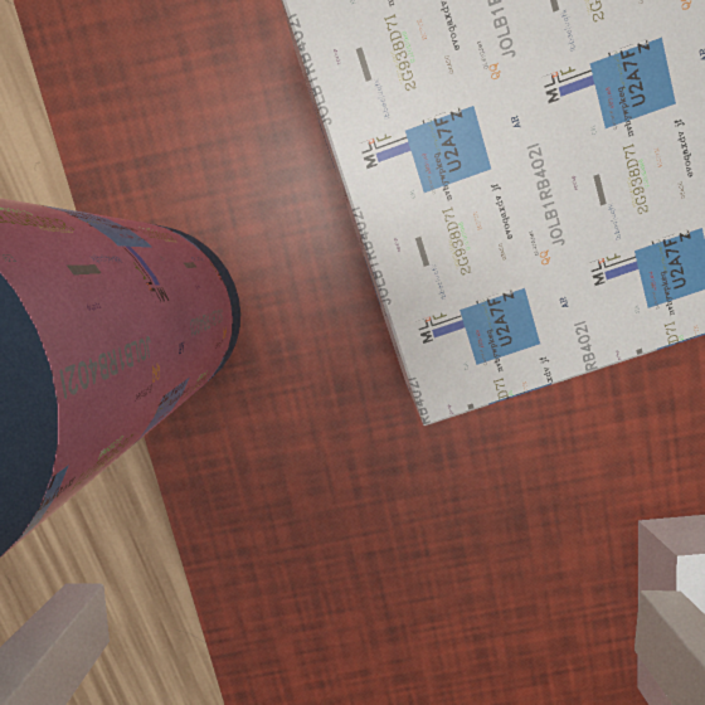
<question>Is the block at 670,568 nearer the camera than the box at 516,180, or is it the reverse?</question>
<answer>Pretty sure it's the box.</answer>
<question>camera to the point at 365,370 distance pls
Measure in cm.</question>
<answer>20.3 centimeters from the camera.</answer>
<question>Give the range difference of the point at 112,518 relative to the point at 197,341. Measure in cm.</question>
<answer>The point at 112,518 sits 7.5 centimeters further back.</answer>
